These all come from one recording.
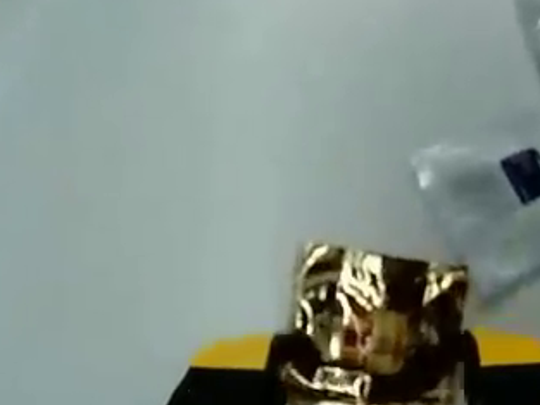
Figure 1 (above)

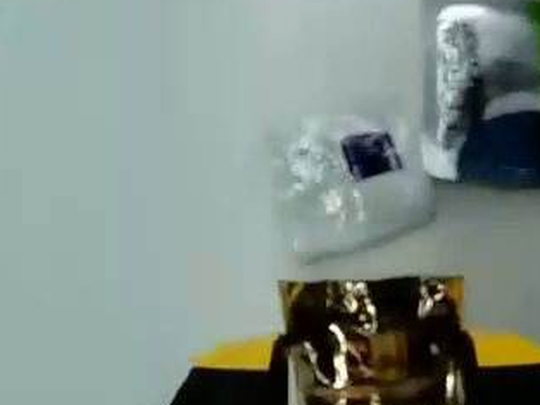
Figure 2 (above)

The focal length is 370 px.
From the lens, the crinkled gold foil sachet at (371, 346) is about 0.119 meters away.
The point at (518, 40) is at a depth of 0.143 meters.
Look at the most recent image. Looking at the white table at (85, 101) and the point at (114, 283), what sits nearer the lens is the point at (114, 283).
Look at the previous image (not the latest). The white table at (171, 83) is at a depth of 0.180 meters.
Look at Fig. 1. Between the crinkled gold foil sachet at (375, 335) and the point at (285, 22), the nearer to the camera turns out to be the crinkled gold foil sachet at (375, 335).
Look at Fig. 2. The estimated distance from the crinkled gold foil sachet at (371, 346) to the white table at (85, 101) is 0.207 meters.
